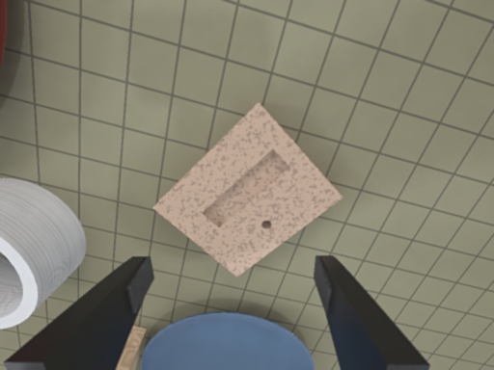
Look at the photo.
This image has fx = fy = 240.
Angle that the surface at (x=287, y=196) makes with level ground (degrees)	0 degrees
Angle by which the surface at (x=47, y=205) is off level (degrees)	90 degrees
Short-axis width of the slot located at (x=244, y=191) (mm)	17 mm
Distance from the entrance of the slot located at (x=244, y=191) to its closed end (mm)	4 mm
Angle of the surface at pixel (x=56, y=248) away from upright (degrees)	0 degrees
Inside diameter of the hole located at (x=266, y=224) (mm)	7 mm
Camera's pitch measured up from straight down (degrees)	22 degrees
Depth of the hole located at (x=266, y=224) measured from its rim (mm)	8 mm
